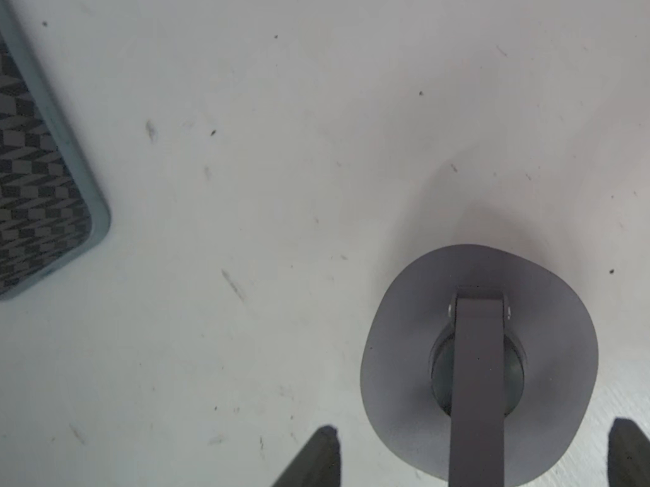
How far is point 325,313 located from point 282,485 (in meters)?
0.117

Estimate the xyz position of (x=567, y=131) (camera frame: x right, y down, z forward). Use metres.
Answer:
(0.104, -0.045, 0.160)

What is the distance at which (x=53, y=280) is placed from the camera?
0.242 meters

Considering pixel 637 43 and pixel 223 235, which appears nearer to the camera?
pixel 637 43

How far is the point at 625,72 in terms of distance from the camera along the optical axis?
0.497 ft

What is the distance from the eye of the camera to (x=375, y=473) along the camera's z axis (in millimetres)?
194

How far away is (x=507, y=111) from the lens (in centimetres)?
16.9

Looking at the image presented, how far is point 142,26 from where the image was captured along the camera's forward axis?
22.4 cm

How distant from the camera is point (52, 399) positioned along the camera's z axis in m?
0.244

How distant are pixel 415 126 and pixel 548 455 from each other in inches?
5.23

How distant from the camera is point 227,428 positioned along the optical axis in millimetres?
217

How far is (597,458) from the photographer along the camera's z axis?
16.2 cm

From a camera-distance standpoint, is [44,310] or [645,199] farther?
[44,310]

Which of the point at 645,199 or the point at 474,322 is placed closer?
the point at 474,322

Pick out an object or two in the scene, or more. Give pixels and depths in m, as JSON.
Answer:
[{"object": "empty grey stand", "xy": [398, 372], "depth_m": 0.152}]

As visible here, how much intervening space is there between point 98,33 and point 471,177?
0.606 feet

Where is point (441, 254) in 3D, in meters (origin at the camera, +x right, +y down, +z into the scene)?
(0.041, 0.004, 0.143)

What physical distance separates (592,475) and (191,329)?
187 millimetres
